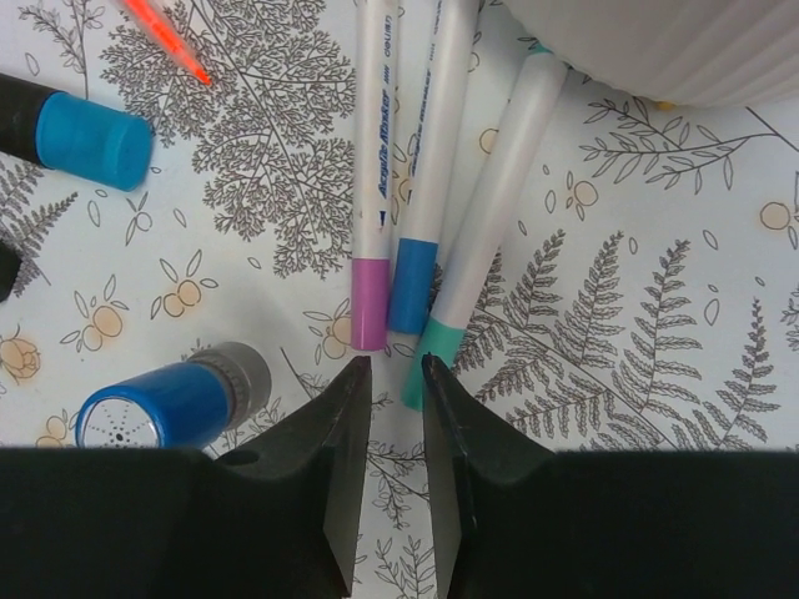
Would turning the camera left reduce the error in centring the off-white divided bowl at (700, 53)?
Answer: no
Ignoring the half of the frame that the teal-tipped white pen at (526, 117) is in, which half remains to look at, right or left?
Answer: left
